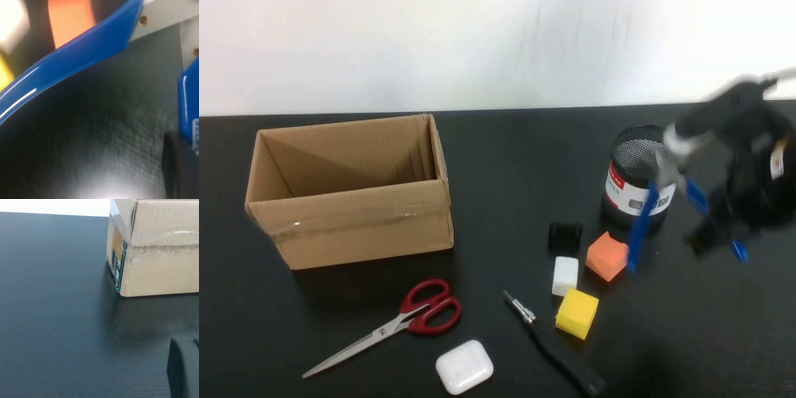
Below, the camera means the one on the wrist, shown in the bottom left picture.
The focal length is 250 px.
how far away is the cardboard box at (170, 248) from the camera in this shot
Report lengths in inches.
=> About 12.1 in.
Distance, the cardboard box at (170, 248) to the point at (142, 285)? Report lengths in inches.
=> About 2.4 in.
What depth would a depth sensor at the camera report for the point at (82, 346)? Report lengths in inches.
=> About 11.1 in.
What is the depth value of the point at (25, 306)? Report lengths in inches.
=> About 13.0 in.
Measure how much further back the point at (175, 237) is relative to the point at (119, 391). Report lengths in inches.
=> About 2.1 in.
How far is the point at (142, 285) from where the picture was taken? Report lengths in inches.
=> About 13.4 in.
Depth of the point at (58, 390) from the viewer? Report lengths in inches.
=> About 9.5 in.
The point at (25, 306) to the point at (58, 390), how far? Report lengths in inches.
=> About 5.2 in.
